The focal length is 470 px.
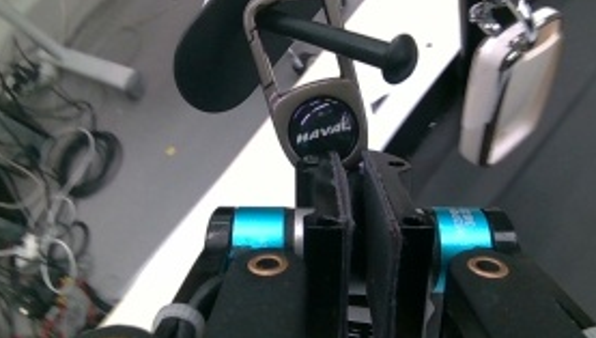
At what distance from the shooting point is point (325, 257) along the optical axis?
81mm

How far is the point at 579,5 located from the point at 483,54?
0.17 metres

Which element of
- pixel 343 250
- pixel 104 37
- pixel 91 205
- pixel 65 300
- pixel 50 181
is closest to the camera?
pixel 343 250

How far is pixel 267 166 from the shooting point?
1.090 ft

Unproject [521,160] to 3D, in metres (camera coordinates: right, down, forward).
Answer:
(0.120, -0.005, 0.247)

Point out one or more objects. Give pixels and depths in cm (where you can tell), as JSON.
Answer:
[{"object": "keychain", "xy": [317, 115]}, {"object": "black peg", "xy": [364, 44]}, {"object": "silver key fob", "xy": [511, 82], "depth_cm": 15.3}]

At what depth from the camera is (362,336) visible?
3.51 inches

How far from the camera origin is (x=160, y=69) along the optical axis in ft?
4.58

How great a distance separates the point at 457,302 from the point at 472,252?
0.034 feet

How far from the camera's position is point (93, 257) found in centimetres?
118.9

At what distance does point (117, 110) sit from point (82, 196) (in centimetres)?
27.7

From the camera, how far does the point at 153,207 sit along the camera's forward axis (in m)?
1.18

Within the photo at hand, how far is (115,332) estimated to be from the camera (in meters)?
0.06

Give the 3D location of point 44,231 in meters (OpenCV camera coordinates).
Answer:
(-0.699, 0.172, 1.282)

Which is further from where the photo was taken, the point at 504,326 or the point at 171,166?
the point at 171,166

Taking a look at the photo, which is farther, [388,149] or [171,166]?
[171,166]

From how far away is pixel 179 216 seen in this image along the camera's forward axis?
3.732ft

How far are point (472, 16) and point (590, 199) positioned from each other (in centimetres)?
12.7
